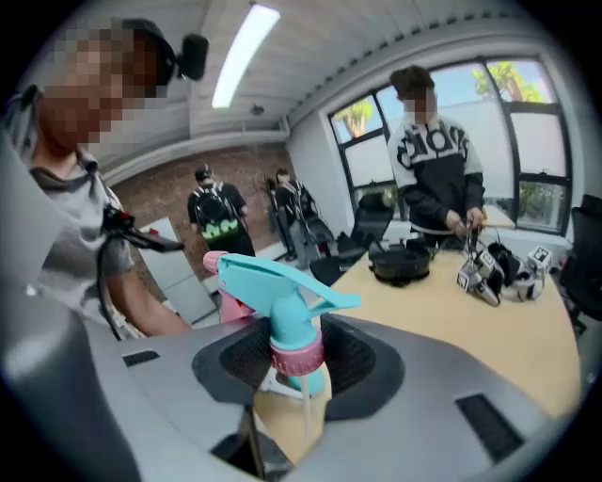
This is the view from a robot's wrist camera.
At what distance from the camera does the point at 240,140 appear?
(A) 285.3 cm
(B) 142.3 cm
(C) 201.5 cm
(C) 201.5 cm
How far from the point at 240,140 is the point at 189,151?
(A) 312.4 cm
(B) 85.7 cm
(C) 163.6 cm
(B) 85.7 cm
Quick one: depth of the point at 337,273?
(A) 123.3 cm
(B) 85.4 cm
(A) 123.3 cm
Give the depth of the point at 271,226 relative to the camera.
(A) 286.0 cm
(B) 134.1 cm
(A) 286.0 cm
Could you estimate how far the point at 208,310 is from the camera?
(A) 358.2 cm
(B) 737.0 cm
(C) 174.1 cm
(C) 174.1 cm
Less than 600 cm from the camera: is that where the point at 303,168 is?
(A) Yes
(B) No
(A) Yes
